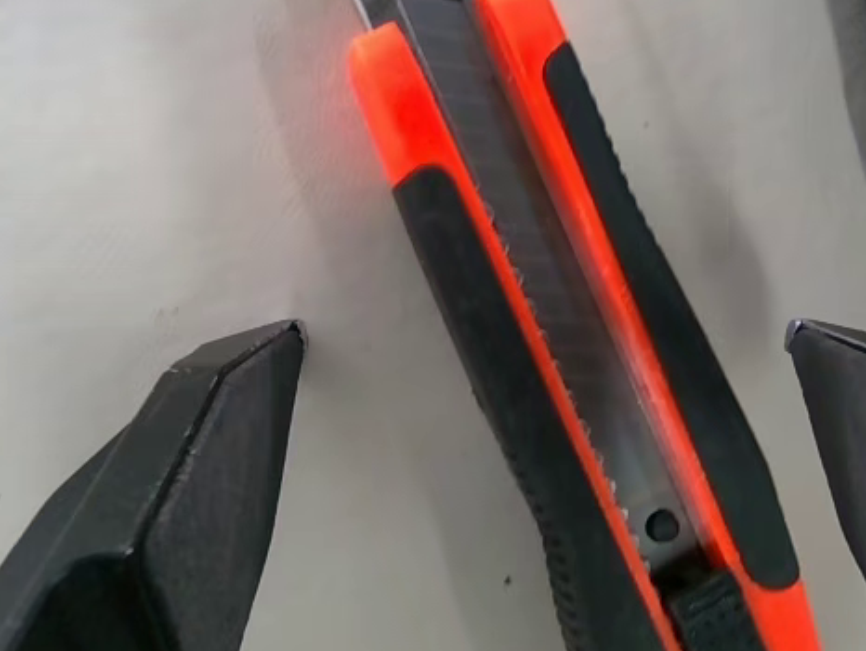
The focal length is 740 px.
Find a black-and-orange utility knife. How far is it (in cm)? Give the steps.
Location: (599, 385)
Opposite edges: (456, 342), (666, 262)
Apparent size = sqrt((666 - 456)^2 + (342 - 262)^2) = 225 px
Actual size ≈ 2.9 cm
Distance = focal length * actual size / apparent size = 740 * 2.9 / 225 = 9.5 cm
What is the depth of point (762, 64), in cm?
11.3
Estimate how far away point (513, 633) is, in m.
0.110
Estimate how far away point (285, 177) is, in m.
0.102
